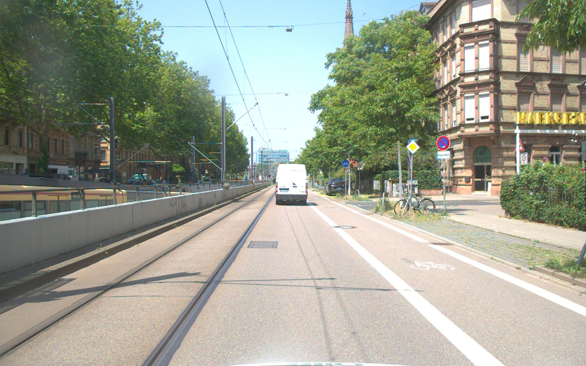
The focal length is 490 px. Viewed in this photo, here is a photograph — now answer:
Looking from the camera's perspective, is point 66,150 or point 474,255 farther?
point 66,150

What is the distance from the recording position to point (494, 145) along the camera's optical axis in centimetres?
3811

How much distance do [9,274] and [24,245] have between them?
0.55 meters

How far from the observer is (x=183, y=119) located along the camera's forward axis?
260 ft

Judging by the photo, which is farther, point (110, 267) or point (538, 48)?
point (110, 267)

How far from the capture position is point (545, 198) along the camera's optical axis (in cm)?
1647

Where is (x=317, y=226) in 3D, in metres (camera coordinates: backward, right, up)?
(-16.67, 0.68, -1.51)

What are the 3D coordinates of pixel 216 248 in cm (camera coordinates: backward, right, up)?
(-1099, -181, -146)

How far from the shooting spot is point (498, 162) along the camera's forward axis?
3829 centimetres

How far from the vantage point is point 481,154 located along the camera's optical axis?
155 feet

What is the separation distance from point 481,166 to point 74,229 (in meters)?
43.5

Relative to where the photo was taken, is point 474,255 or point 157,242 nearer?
point 474,255

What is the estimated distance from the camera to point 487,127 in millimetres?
37748

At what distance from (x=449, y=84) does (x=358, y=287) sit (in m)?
38.5

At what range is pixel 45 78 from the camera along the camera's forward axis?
128ft

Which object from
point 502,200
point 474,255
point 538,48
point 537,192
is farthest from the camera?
point 502,200

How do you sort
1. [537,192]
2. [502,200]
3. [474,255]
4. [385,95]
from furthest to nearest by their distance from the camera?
[385,95], [502,200], [537,192], [474,255]

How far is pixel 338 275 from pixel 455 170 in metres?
36.0

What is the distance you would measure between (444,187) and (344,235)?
32.4 meters

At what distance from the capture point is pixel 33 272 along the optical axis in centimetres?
755

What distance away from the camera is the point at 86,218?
10159mm

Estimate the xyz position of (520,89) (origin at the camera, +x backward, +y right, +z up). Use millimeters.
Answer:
(-38495, 17364, 6729)

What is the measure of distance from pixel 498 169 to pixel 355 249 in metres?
30.8
